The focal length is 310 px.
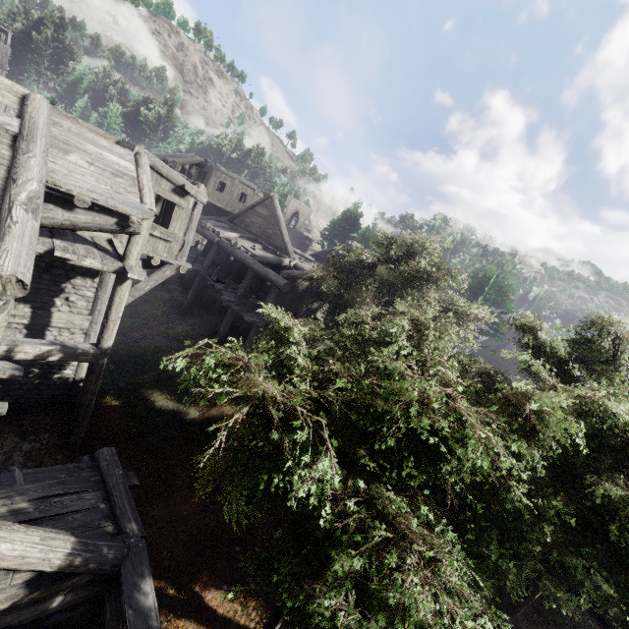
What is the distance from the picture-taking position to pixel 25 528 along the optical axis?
13.0 ft

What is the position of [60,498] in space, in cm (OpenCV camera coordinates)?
(-441, 320, 546)

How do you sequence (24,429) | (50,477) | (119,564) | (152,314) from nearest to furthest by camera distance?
(119,564) < (50,477) < (24,429) < (152,314)

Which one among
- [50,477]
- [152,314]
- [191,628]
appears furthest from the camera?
[152,314]

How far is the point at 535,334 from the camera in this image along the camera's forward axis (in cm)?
717

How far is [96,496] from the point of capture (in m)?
5.79

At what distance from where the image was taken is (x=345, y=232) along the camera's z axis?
46.4 m

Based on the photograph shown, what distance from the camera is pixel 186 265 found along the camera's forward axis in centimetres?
1216

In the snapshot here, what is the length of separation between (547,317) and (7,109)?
288 ft

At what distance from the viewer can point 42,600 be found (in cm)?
425

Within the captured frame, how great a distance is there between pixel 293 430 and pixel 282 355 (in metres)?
2.23

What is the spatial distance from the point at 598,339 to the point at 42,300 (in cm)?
1517

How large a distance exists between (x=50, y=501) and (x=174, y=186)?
30.7ft

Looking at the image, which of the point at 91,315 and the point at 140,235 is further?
the point at 91,315

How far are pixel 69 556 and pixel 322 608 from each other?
345cm

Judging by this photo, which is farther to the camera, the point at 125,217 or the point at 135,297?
the point at 135,297

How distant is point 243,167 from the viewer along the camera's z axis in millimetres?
79500

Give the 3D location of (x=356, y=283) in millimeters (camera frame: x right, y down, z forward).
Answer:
(1814, -1344, 13656)

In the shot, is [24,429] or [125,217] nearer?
[125,217]

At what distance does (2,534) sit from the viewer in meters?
3.69

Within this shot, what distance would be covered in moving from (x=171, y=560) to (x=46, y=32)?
84.6 meters

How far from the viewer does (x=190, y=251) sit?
23500mm

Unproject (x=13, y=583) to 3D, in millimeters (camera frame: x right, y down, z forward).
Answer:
(-3842, 3429, 4012)
